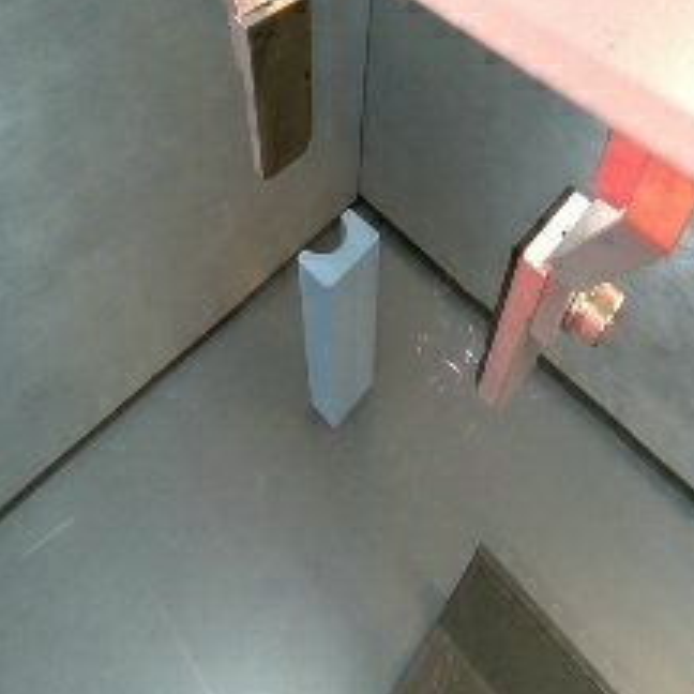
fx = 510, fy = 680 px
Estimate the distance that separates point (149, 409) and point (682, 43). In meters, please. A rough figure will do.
0.32
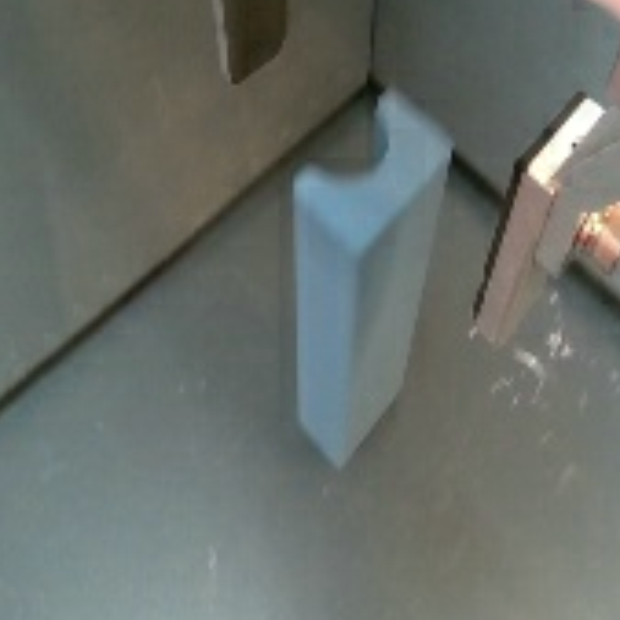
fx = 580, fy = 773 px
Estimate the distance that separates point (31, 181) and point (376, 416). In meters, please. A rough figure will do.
0.15
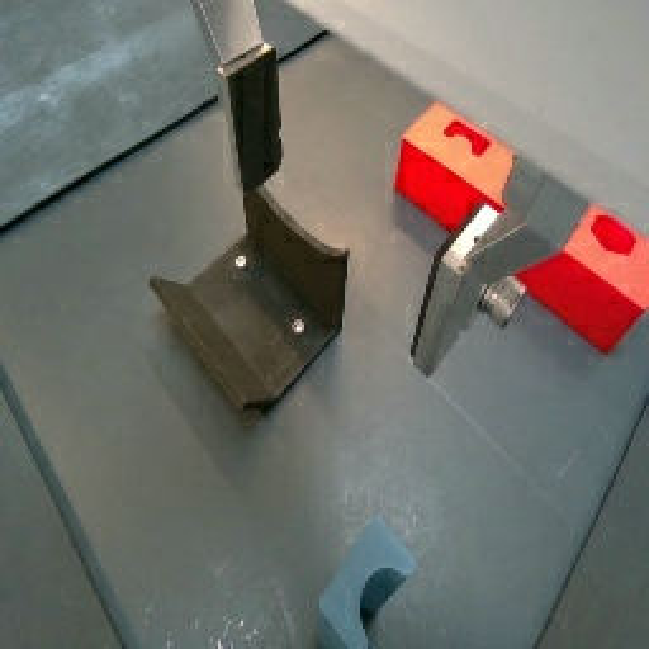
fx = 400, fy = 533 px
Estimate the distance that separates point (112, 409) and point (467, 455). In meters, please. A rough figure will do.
0.28
